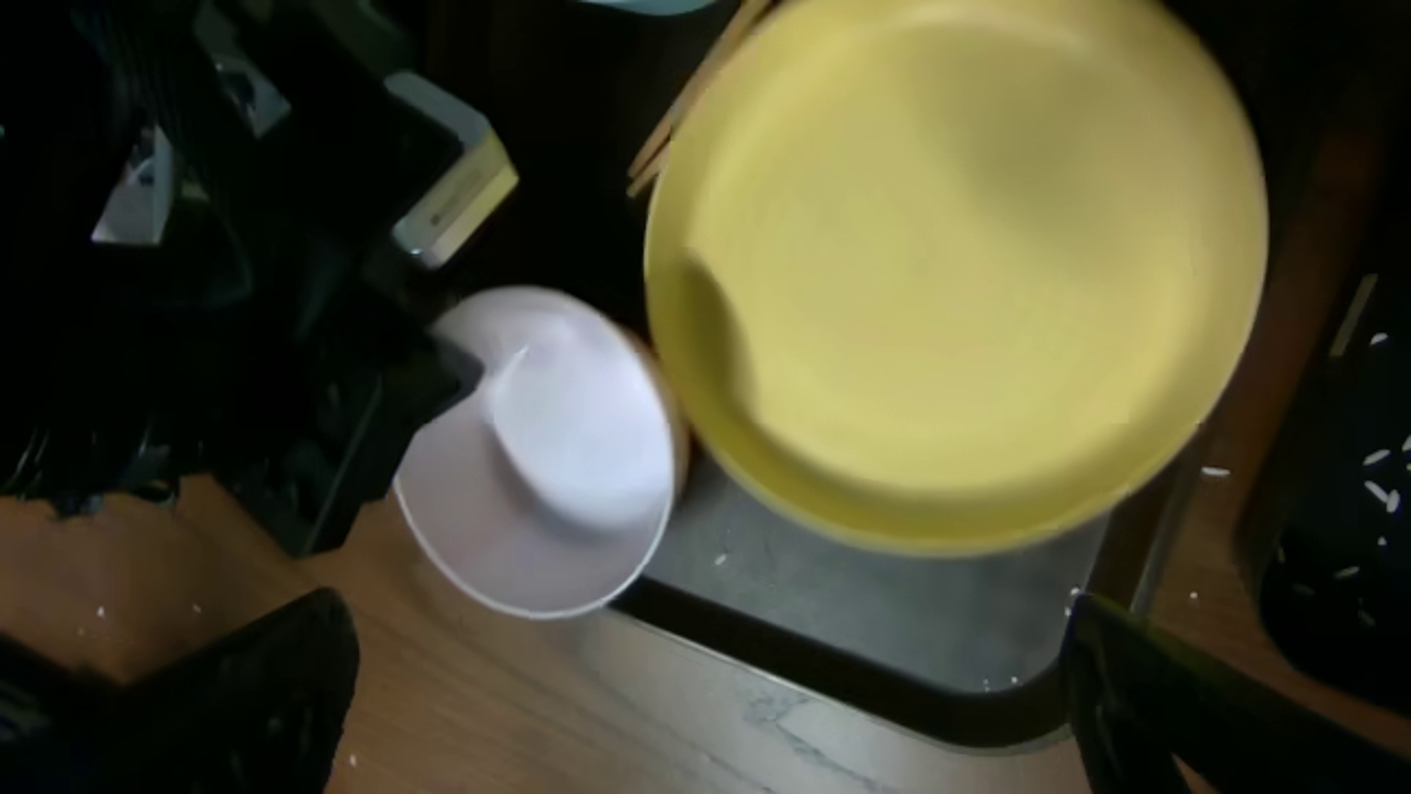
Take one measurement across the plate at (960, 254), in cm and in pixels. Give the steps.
Real size: about 18.8 cm
Edge pixels: (647, 277), (1264, 277)
Size in pixels = 1264 - 647 = 617 px
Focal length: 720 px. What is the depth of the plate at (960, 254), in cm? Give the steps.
Distance = focal length * real size / size in pixels = 720 * 18.8 / 617 = 21.9 cm
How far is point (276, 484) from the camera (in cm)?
20.1
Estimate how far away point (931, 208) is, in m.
0.240
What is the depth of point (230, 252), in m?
0.184
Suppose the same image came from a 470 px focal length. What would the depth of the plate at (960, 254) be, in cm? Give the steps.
Distance = focal length * real size / size in pixels = 470 * 18.8 / 617 = 14.3 cm
